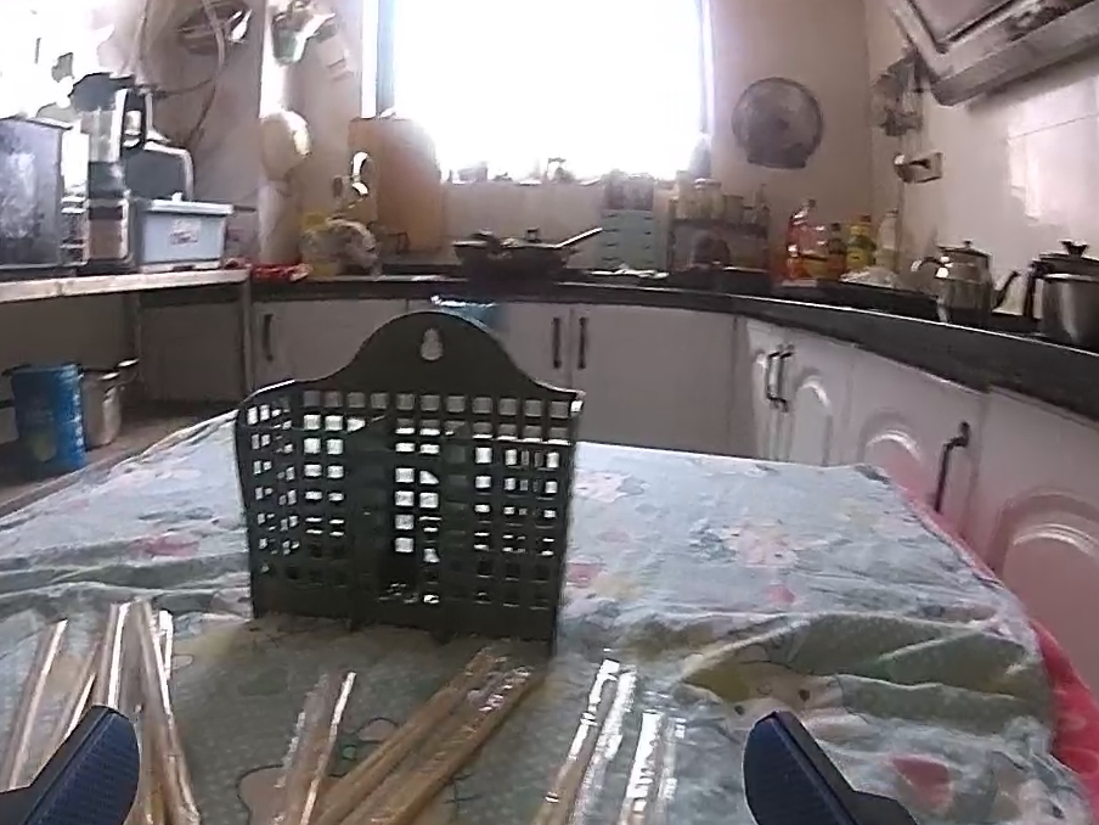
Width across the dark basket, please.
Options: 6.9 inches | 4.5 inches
6.9 inches
